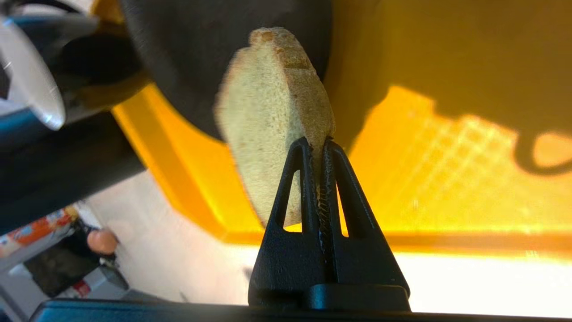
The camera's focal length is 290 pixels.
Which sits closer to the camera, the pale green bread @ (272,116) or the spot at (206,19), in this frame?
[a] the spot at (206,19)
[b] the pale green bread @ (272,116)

[b]

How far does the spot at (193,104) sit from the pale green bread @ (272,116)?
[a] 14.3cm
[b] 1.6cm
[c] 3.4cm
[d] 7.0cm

[a]

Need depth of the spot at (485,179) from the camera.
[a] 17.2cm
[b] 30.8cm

[a]

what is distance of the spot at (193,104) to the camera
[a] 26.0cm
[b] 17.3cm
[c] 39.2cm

[a]

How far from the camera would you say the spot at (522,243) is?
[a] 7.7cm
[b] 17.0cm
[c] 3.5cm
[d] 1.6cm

[b]

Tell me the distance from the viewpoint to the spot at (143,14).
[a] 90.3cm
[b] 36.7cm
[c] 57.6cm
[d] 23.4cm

[d]

